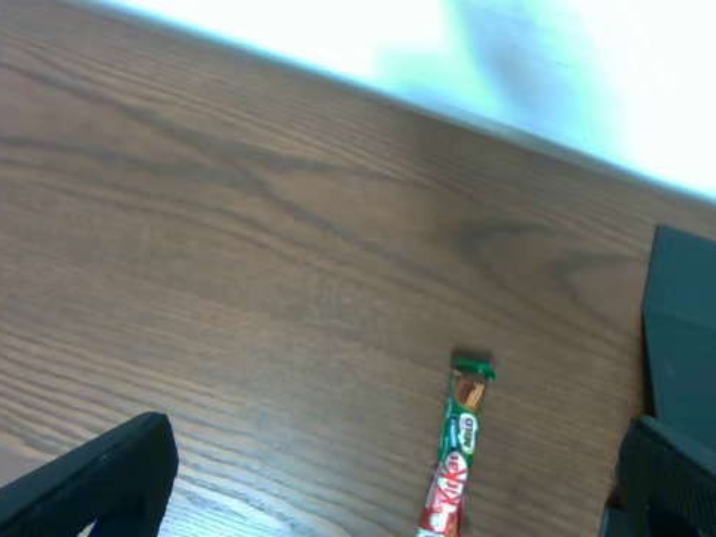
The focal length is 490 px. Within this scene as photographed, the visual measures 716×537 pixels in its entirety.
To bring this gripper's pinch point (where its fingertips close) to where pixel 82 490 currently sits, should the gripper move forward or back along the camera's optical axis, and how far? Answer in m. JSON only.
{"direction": "back", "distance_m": 0.023}

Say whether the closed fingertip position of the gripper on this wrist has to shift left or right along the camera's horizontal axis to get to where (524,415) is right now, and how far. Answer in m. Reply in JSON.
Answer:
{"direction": "right", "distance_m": 0.127}

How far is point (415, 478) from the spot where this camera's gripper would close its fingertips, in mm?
302

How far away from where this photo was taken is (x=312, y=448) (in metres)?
0.37

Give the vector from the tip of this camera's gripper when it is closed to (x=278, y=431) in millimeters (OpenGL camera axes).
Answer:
(-66, -90, -278)

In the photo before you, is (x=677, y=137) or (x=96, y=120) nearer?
(x=677, y=137)

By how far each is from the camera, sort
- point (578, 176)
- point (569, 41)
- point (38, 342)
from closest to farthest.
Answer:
point (569, 41), point (38, 342), point (578, 176)

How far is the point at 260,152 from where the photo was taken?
1.382 ft

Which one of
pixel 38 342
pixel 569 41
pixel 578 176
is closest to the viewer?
pixel 569 41

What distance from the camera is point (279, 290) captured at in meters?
0.40

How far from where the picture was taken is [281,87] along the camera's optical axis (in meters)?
0.43

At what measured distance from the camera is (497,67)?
0.39m

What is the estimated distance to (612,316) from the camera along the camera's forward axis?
39.6cm

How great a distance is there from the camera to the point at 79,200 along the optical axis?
409 mm

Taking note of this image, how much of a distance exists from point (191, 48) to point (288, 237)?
198mm

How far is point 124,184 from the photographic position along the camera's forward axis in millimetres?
413

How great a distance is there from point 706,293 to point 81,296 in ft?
1.71

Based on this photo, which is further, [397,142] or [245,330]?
[397,142]

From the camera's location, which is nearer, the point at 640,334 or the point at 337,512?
the point at 337,512

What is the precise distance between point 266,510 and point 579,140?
0.41 metres

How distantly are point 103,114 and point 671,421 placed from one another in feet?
1.68

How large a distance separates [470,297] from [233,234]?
20.2cm

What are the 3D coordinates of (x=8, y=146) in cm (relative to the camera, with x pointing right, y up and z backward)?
(-28.8, 10.0, -41.7)

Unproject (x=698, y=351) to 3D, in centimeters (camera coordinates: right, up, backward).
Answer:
(28.0, -6.8, -37.5)

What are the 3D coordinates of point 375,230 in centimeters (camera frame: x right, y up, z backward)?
(1.5, 3.2, -40.8)

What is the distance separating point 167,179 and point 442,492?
32.8 centimetres

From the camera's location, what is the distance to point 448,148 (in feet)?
1.40
